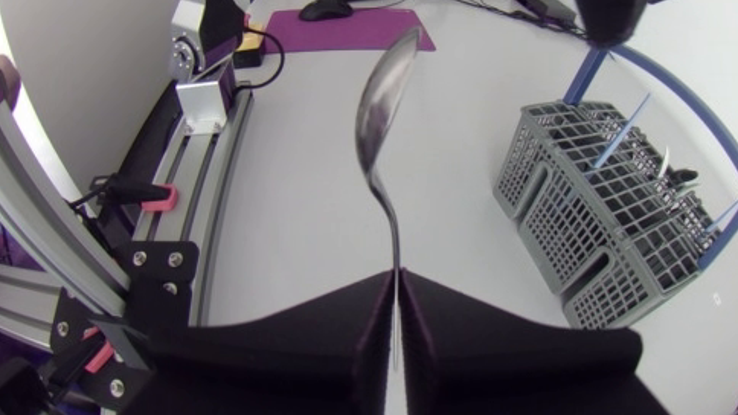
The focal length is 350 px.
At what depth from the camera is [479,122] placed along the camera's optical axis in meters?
0.474

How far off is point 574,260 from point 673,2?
77.5 cm

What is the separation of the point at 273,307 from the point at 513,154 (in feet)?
0.909

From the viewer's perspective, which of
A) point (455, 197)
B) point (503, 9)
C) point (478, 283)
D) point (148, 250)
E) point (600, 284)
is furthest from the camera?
point (503, 9)

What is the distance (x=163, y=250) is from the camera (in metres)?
0.270

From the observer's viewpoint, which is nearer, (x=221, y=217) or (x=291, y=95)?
(x=221, y=217)

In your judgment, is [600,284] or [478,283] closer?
[600,284]

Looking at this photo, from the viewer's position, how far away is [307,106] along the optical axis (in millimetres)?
483

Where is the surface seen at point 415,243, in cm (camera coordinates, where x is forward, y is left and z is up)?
(34.3, -4.6, -3.6)

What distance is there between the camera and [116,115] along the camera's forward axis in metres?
1.343

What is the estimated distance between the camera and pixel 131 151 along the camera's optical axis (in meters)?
1.452

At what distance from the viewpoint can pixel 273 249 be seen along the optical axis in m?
0.334

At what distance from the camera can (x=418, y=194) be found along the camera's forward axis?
0.383 metres

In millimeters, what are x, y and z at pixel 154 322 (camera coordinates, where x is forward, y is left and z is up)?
(198, 149, -81)

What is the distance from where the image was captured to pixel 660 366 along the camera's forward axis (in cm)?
24.1

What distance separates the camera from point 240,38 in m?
0.346

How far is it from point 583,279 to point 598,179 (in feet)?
0.300

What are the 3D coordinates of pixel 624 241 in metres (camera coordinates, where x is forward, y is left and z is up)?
(0.200, -0.183, -0.028)

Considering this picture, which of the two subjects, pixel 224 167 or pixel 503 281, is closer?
pixel 503 281

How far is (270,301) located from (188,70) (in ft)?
0.843

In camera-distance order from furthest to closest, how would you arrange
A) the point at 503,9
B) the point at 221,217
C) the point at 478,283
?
the point at 503,9 → the point at 221,217 → the point at 478,283

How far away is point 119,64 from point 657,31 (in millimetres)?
2123

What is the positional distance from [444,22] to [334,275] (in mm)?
684
